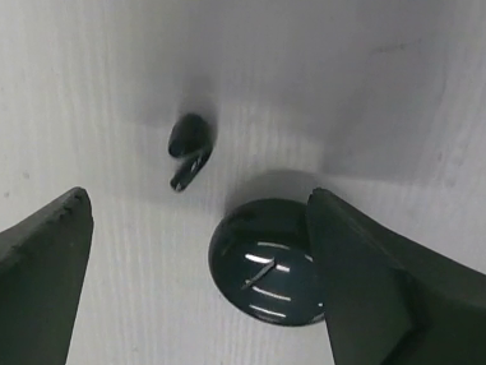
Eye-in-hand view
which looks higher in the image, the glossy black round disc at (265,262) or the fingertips the fingertips
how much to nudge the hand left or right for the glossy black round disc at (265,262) 21 millimeters to the right
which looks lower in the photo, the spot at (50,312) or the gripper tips the spot at (50,312)
